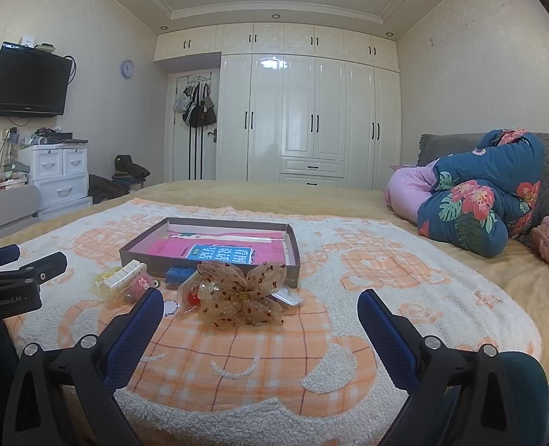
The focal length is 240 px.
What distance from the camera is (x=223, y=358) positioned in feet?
0.663

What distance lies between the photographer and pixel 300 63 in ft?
8.317

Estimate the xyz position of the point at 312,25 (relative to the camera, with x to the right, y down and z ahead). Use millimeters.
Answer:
(558, -2647, 2365)

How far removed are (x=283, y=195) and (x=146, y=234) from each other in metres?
0.932

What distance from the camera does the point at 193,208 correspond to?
0.824m

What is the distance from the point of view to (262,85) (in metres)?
2.624

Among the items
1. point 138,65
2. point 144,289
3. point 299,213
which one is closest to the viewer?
point 144,289

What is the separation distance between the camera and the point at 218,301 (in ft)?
0.823

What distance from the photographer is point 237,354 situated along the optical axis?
0.208 metres

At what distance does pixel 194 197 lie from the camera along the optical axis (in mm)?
1065

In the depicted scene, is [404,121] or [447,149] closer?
[447,149]

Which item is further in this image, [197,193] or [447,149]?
[447,149]

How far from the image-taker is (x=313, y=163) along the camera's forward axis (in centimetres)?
286.4

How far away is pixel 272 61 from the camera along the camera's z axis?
2532 millimetres

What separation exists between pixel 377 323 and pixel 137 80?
3.337 m

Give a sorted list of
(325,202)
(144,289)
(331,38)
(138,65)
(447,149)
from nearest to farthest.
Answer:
(144,289) < (325,202) < (447,149) < (138,65) < (331,38)

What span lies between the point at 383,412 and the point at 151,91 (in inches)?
144.31

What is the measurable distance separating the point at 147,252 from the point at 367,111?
119.86 inches

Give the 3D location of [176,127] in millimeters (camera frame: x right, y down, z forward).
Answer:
(-1501, -1482, 3268)

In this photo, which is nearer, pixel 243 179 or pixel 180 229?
pixel 180 229

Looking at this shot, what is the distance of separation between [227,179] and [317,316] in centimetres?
280.1

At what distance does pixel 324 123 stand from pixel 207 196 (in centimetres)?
217.0

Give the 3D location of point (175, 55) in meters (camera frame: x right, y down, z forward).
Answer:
(-1.308, -2.296, 2.475)
